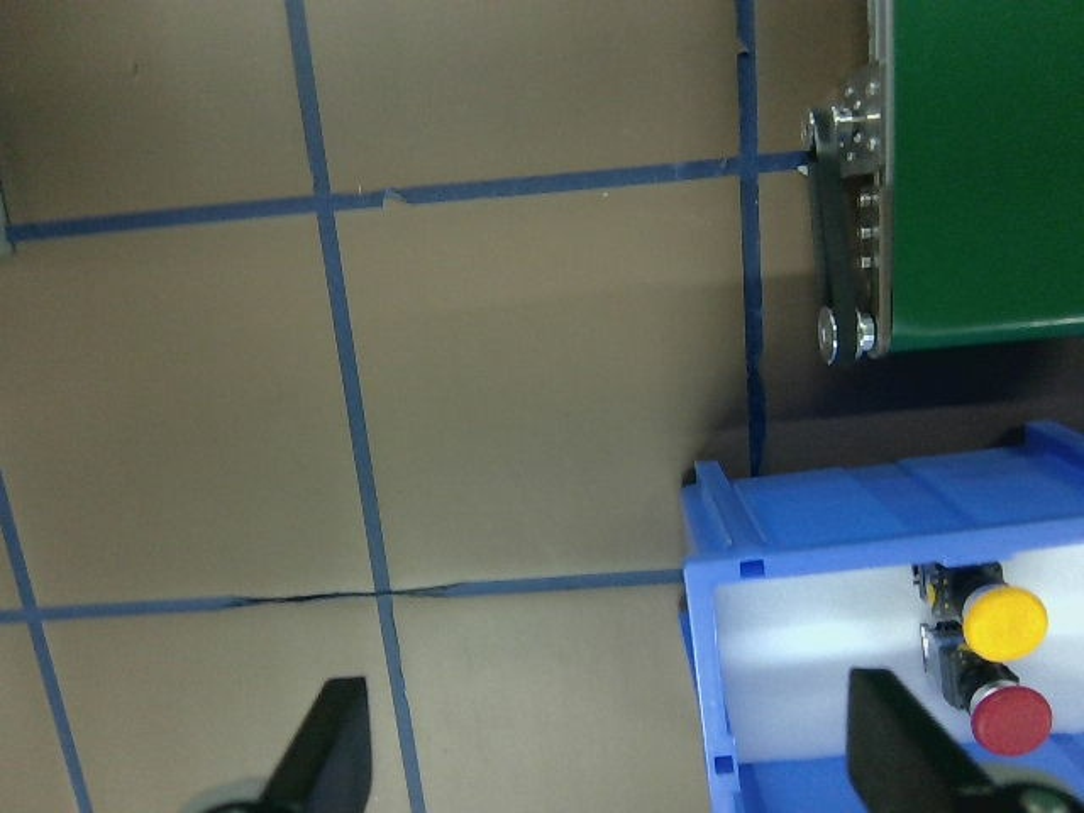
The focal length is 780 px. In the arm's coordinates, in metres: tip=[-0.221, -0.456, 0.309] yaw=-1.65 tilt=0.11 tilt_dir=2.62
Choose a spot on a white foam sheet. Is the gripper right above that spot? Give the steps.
White foam sheet: pixel (791, 634)
Going straight down, the gripper lands at: (591, 406)
Error right in the picture ≈ 0.118 m
Error up in the picture ≈ -0.133 m
Picture right, in the arm's axes = (cos(yaw), sin(yaw)) = (cos(-1.65), sin(-1.65)) = (-0.079, -0.997)
Picture up, in the arm's axes = (-sin(yaw), cos(yaw)) = (0.997, -0.079)
Move = error right × picture right + error up × picture up = 0.118 × (-0.079, -0.997) + (-0.133) × (0.997, -0.079) = (-0.142, -0.107) m
New position = tip + move = (-0.221, -0.456) + (-0.142, -0.107) = (-0.363, -0.563) m
Length of the move = √((-0.142)² + (-0.107)²) = 0.178 m
Lined up (within 0.02 m)? 0.178 ≥ 0.02, so no
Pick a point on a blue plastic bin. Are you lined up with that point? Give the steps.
Blue plastic bin: pixel (995, 503)
Going straight down, the gripper lands at: (591, 406)
Error right in the picture ≈ 0.190 m
Error up in the picture ≈ -0.030 m
Picture right, in the arm's axes = (cos(yaw), sin(yaw)) = (cos(-1.65), sin(-1.65)) = (-0.079, -0.997)
Picture up, in the arm's axes = (-sin(yaw), cos(yaw)) = (0.997, -0.079)
Move = error right × picture right + error up × picture up = 0.190 × (-0.079, -0.997) + (-0.030) × (0.997, -0.079) = (-0.045, -0.187) m
New position = tip + move = (-0.221, -0.456) + (-0.045, -0.187) = (-0.266, -0.643) m
Length of the move = √((-0.045)² + (-0.187)²) = 0.192 m
Lined up (within 0.02 m)? 0.192 ≥ 0.02, so no
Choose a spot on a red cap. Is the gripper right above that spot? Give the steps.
Red cap: pixel (1010, 718)
Going straight down, the gripper lands at: (591, 406)
Error right in the picture ≈ 0.202 m
Error up in the picture ≈ -0.136 m
Picture right, in the arm's axes = (cos(yaw), sin(yaw)) = (cos(-1.65), sin(-1.65)) = (-0.079, -0.997)
Picture up, in the arm's axes = (-sin(yaw), cos(yaw)) = (0.997, -0.079)
Move = error right × picture right + error up × picture up = 0.202 × (-0.079, -0.997) + (-0.136) × (0.997, -0.079) = (-0.152, -0.191) m
New position = tip + move = (-0.221, -0.456) + (-0.152, -0.191) = (-0.373, -0.647) m
Length of the move = √((-0.152)² + (-0.191)²) = 0.244 m
Lined up (within 0.02 m)? 0.244 ≥ 0.02, so no
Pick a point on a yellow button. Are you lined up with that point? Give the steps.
Yellow button: pixel (1006, 622)
Going straight down, the gripper lands at: (591, 406)
Error right in the picture ≈ 0.194 m
Error up in the picture ≈ -0.085 m
Picture right, in the arm's axes = (cos(yaw), sin(yaw)) = (cos(-1.65), sin(-1.65)) = (-0.079, -0.997)
Picture up, in the arm's axes = (-sin(yaw), cos(yaw)) = (0.997, -0.079)
Move = error right × picture right + error up × picture up = 0.194 × (-0.079, -0.997) + (-0.085) × (0.997, -0.079) = (-0.100, -0.187) m
New position = tip + move = (-0.221, -0.456) + (-0.100, -0.187) = (-0.321, -0.643) m
Length of the move = √((-0.100)² + (-0.187)²) = 0.212 m
Lined up (within 0.02 m)? 0.212 ≥ 0.02, so no
